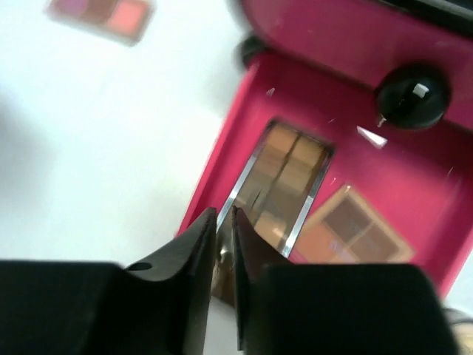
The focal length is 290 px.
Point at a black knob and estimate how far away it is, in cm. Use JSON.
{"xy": [412, 96], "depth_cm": 12.7}
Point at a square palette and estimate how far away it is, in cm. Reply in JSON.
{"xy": [122, 18], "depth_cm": 30.7}
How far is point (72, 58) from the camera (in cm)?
31.0
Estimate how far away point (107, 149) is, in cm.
29.4
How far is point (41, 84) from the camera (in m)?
0.31
